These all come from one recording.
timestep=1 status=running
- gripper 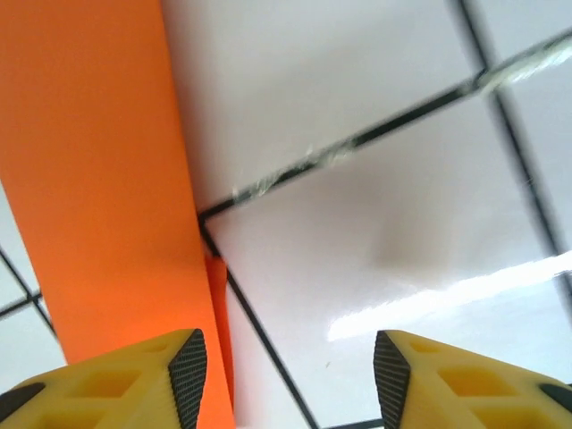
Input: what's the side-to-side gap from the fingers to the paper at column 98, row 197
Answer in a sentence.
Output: Relative to the jaws, the side-to-side position of the paper at column 98, row 197 is 0.071 meters to the left.
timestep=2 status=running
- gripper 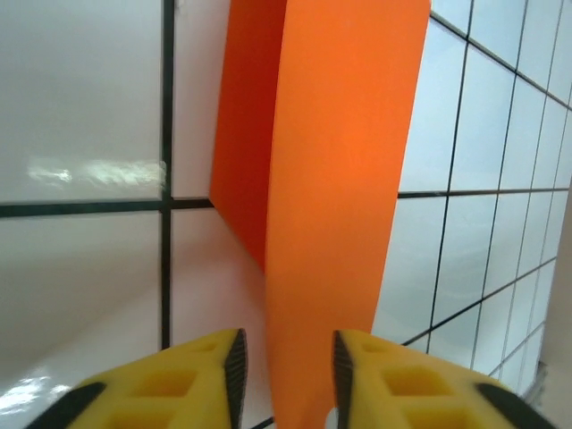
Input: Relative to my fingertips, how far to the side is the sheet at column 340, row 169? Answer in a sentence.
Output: Lining my fingers up with the sheet at column 340, row 169 takes a sideways move of 0.021 meters to the right.
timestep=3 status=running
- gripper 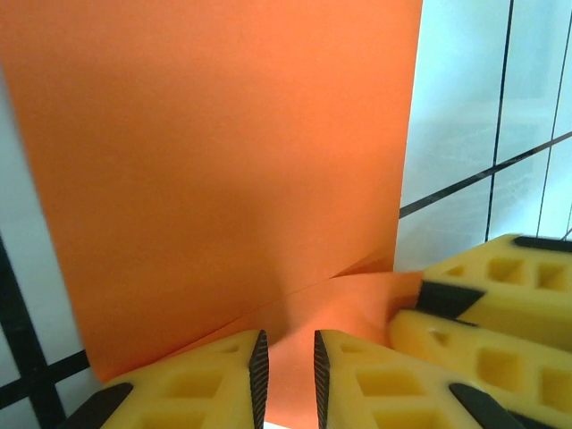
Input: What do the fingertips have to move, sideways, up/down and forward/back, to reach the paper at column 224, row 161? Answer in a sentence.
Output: Seen from the gripper's frame, the fingertips reach the paper at column 224, row 161 by moving 0.014 meters to the left, 0.049 meters up and 0.005 meters forward.
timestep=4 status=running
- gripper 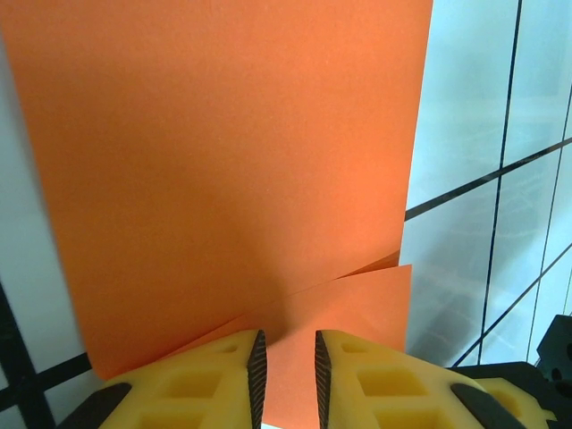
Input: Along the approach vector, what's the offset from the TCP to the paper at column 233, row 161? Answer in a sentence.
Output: Along where the gripper points, the separation between its tips and the paper at column 233, row 161 is 0.006 meters.
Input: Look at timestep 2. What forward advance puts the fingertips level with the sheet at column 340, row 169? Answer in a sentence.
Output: The approach-axis offset between the TCP and the sheet at column 340, row 169 is 0.070 meters.
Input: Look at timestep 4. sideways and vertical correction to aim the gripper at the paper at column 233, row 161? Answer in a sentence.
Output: Depth aside, aligning with the paper at column 233, row 161 needs a move of 0.013 meters to the left and 0.049 meters up.
